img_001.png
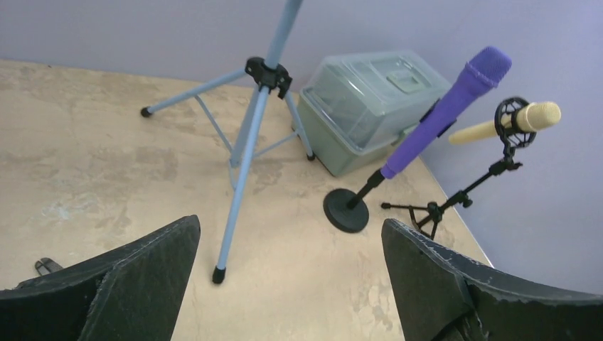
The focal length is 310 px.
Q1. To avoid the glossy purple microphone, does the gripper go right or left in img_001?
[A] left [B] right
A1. A

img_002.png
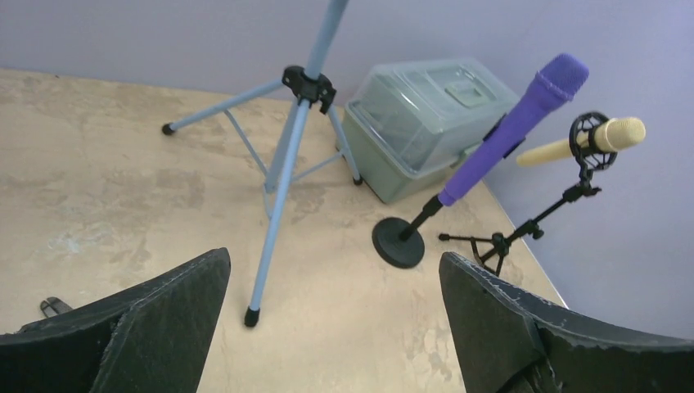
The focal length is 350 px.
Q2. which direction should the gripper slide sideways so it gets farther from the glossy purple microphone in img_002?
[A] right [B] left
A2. B

